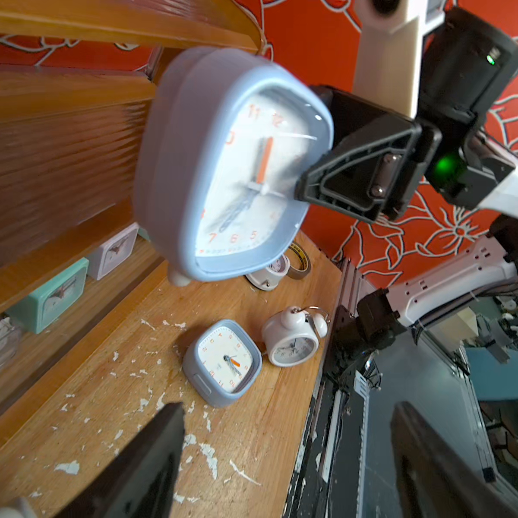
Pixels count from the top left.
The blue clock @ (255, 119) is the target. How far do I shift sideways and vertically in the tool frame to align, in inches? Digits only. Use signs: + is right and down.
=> -0.5, -3.1
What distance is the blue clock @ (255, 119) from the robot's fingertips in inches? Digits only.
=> 4.4
